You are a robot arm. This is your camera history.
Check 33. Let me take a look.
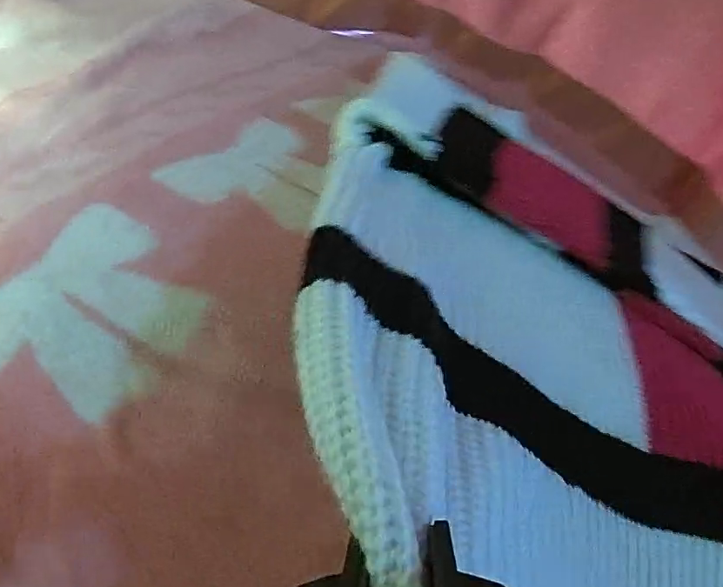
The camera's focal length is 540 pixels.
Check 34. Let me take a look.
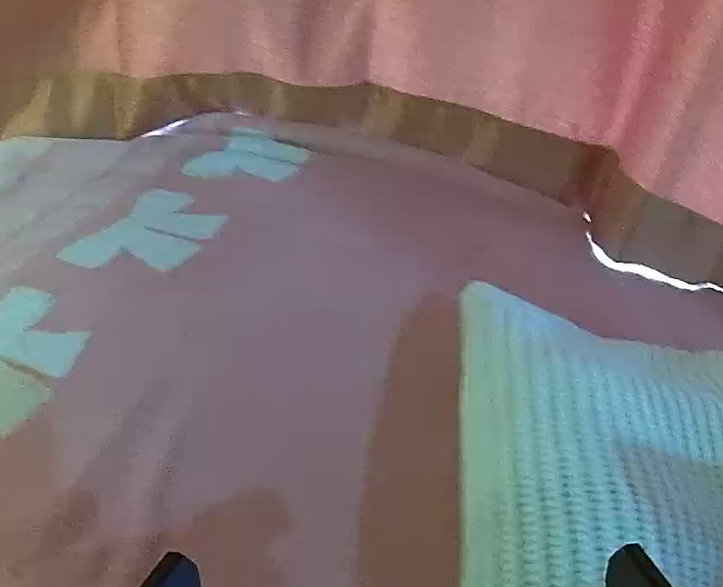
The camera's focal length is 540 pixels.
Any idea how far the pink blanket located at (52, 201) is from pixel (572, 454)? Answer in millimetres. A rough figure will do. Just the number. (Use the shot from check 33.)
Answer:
299
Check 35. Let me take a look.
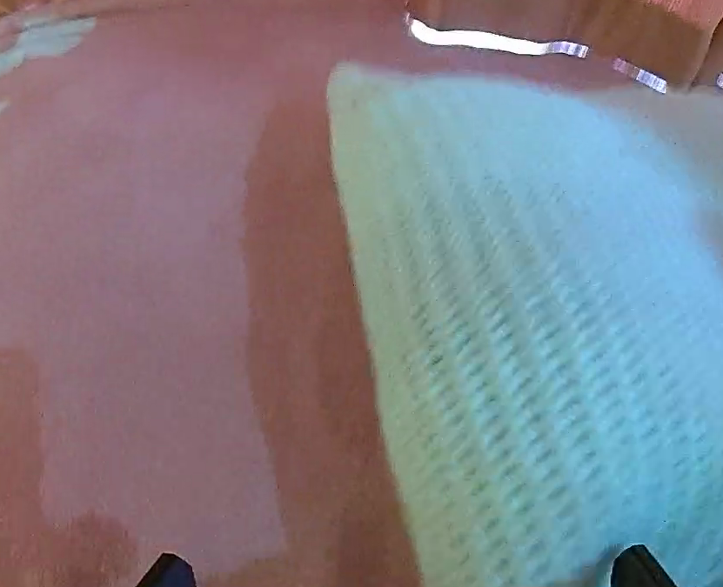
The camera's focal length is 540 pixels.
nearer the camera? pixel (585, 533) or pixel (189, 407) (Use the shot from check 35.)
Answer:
pixel (585, 533)
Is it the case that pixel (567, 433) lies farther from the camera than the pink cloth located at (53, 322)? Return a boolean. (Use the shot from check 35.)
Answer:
false
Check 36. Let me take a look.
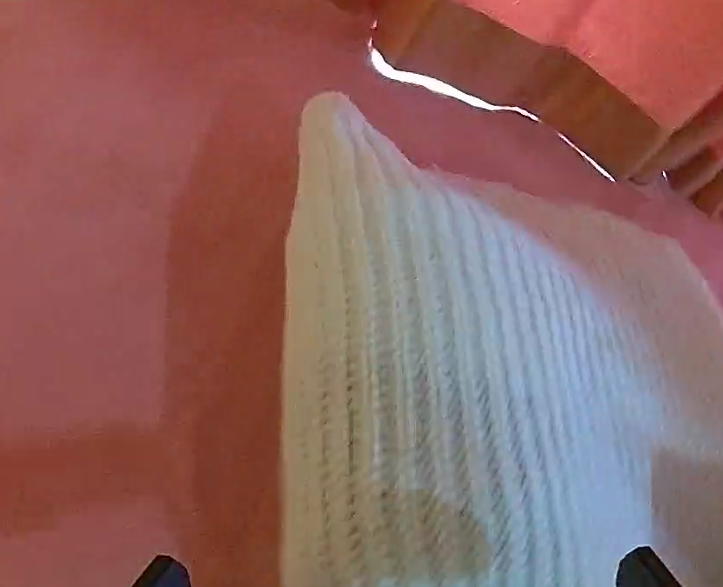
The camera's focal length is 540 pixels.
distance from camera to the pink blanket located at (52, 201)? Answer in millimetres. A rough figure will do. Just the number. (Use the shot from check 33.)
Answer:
257
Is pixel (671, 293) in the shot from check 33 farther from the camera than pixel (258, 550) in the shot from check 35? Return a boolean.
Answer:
true
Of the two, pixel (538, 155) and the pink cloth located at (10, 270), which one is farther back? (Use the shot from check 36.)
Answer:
pixel (538, 155)
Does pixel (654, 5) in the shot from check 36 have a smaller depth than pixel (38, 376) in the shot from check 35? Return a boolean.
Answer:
false
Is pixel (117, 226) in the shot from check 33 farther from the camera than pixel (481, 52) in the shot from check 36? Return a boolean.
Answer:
false
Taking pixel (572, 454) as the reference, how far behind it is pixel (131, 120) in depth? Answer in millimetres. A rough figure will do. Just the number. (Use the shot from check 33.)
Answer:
90
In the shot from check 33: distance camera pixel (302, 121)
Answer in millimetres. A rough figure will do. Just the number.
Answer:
393
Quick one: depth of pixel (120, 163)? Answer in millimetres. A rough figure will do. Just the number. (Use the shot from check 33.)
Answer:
293
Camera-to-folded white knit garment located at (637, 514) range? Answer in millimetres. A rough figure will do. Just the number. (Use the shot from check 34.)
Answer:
154
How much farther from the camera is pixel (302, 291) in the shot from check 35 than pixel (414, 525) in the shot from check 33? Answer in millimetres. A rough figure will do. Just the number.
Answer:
101
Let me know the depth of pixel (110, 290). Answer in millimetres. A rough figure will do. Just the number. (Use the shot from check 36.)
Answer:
197
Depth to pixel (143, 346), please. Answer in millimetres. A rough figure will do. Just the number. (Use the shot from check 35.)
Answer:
184
